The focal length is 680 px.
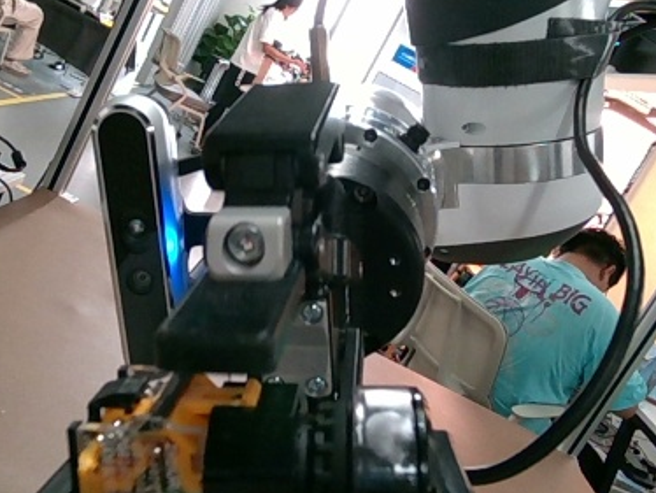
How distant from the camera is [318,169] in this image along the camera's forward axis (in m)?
0.169

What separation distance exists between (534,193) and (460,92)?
0.066 m

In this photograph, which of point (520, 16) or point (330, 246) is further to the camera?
point (520, 16)

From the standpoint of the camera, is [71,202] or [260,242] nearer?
[260,242]

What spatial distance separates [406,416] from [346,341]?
0.346 ft

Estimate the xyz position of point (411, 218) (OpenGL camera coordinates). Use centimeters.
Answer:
(3.3, 1.2, -27.6)

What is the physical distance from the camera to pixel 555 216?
0.361 meters

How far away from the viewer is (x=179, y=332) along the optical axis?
14.1cm

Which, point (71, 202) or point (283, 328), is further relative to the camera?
point (71, 202)

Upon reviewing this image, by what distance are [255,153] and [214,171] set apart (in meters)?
0.012

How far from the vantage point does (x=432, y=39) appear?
1.140 ft

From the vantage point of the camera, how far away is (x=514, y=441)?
163.1cm

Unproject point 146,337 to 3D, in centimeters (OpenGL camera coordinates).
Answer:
(-7.8, -3.9, -29.2)

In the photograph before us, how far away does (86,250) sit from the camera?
3.851 ft

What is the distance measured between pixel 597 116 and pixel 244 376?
0.276 m

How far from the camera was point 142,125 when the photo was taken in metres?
0.266

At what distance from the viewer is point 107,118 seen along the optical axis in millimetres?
267

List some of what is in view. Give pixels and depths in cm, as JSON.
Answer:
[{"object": "switch", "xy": [141, 486], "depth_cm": 13.4}]
